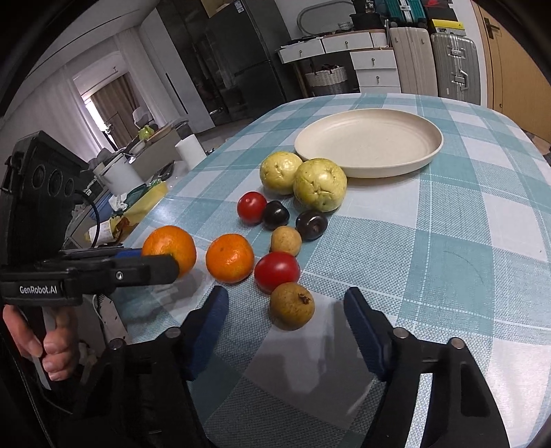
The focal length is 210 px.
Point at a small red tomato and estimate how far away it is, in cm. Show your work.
Location: (276, 268)
Endpoints: (255, 279), (296, 261)
Apparent size = √((296 - 255)² + (279 - 261)²) = 45 px
True size ≈ 3.3 cm
Depth = focal length · true size / apparent size = 210 · 3.3 / 45 = 15.4 cm
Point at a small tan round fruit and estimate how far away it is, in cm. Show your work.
Location: (291, 302)
Endpoints: (269, 306), (314, 306)
Apparent size = 314 - 269 = 45 px
True size ≈ 2.8 cm
Depth = focal length · true size / apparent size = 210 · 2.8 / 45 = 13.1 cm
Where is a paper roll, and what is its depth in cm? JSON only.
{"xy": [190, 150], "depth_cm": 59.7}
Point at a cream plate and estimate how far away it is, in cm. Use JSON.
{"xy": [368, 142], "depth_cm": 26.2}
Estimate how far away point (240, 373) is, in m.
0.124
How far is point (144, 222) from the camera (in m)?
0.344
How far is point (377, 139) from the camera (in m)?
0.259
